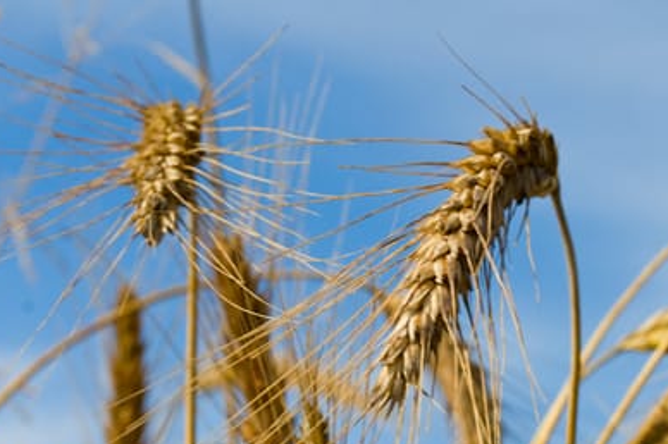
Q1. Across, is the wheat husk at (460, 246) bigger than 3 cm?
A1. no

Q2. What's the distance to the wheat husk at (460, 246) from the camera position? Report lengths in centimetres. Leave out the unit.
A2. 46.6

